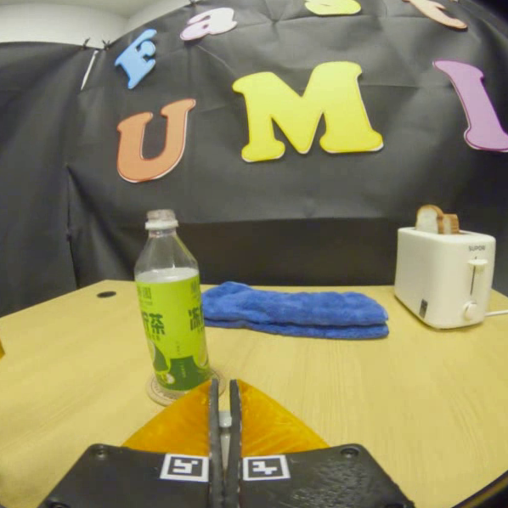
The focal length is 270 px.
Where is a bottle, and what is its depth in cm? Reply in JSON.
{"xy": [166, 268], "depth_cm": 21.1}
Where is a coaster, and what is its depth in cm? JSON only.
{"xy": [162, 395], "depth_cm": 24.5}
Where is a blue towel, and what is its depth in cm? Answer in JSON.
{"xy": [306, 314], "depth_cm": 39.7}
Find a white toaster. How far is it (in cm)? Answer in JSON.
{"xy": [446, 262], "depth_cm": 30.3}
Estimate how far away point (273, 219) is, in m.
0.653
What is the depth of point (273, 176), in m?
0.645
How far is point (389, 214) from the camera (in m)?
0.528
